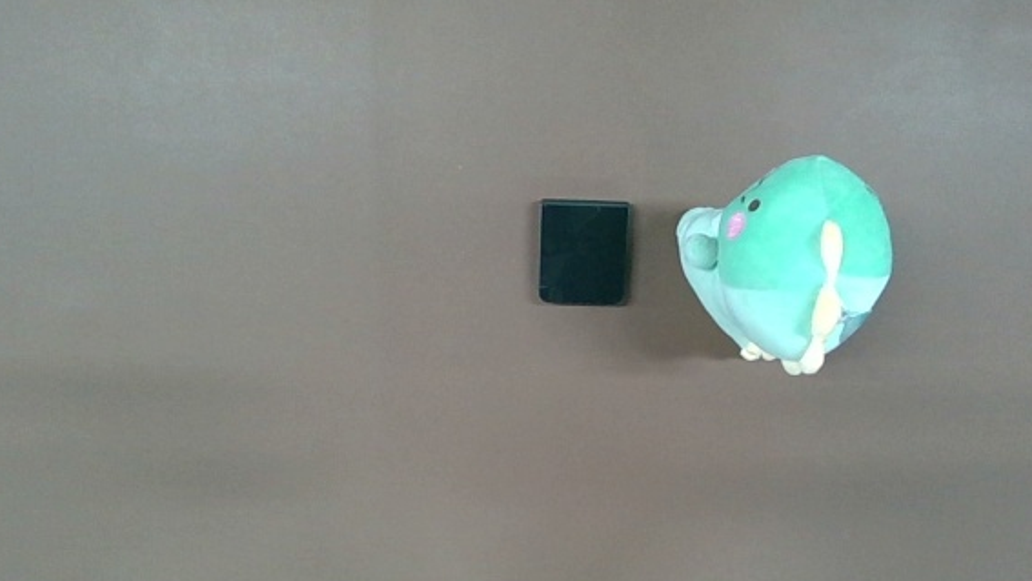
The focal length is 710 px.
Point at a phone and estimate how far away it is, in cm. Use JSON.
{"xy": [585, 252], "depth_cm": 58.1}
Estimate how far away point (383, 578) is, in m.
0.673
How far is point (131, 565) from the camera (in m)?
0.681
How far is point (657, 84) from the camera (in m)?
0.554
